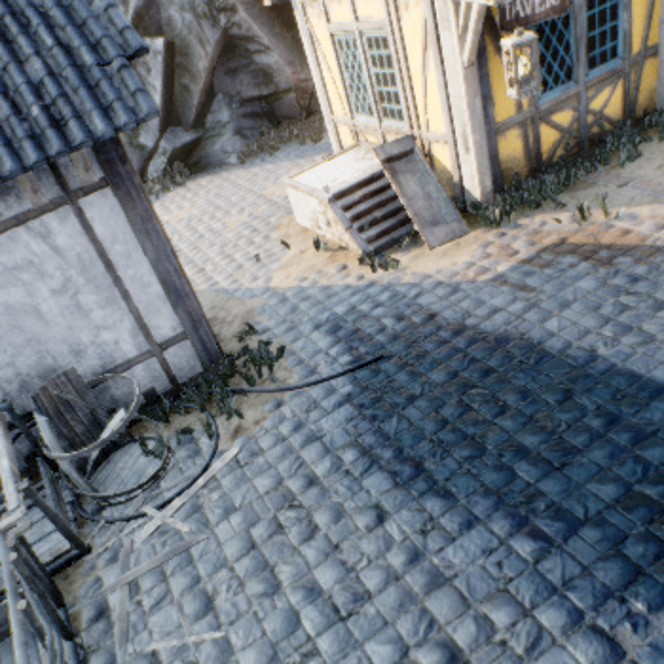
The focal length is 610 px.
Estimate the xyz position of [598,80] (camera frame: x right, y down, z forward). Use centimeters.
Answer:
(370, -345, 875)

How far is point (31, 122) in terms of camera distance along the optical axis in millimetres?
4826

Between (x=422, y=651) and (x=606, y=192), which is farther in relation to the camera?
(x=606, y=192)

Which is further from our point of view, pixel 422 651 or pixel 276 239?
pixel 276 239

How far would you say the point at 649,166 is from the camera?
8.43m

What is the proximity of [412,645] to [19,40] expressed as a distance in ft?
17.6

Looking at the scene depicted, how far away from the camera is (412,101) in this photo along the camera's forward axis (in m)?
8.73

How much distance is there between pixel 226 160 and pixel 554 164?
8.27 metres

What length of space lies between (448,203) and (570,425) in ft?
14.4

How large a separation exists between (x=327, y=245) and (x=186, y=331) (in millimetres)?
3010

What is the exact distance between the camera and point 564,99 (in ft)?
28.2

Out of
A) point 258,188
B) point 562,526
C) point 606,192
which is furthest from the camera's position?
point 258,188

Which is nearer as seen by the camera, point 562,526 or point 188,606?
point 562,526

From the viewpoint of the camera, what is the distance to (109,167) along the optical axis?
5.84 metres

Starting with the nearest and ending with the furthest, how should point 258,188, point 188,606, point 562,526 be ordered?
point 562,526 → point 188,606 → point 258,188

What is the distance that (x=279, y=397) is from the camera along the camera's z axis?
21.2 ft

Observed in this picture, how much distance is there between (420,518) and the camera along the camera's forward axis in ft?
15.1

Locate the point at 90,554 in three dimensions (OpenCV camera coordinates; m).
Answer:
(-2.17, 2.01, 5.30)

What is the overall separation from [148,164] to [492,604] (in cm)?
1356

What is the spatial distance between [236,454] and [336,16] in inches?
275

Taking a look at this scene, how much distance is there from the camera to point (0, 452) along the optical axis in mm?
5060

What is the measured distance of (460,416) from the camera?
214 inches

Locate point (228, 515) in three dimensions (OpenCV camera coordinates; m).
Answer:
(-0.91, 1.63, 5.23)
